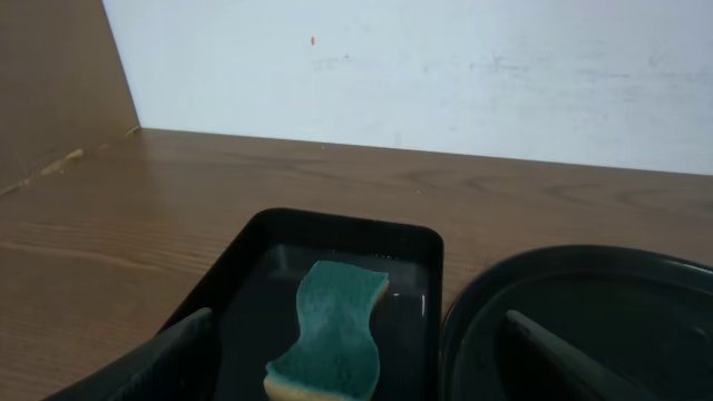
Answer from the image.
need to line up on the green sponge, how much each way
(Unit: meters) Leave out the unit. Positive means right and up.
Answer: -0.019, -0.127
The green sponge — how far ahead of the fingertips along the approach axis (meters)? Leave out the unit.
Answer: 0.091
